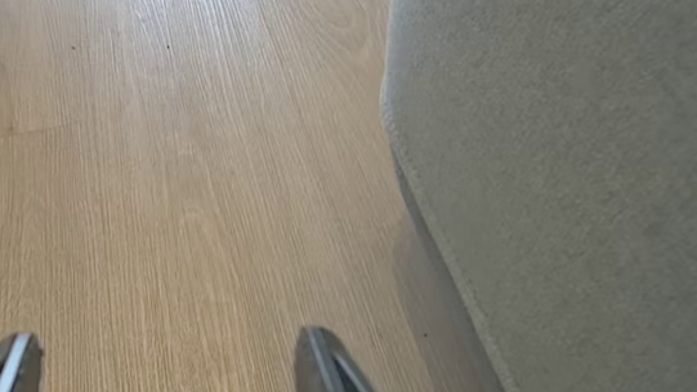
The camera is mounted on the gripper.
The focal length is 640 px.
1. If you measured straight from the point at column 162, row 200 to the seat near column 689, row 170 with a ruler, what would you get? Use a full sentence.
A string stretched from the point at column 162, row 200 to the seat near column 689, row 170 would measure 0.373 metres.
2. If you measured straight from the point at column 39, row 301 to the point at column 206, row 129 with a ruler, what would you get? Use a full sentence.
A string stretched from the point at column 39, row 301 to the point at column 206, row 129 would measure 0.207 metres.
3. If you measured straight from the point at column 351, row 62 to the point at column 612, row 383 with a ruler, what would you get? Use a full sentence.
A string stretched from the point at column 351, row 62 to the point at column 612, row 383 would measure 0.417 metres.
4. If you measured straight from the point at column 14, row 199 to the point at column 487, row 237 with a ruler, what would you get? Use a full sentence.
A string stretched from the point at column 14, row 199 to the point at column 487, row 237 would measure 0.373 metres.
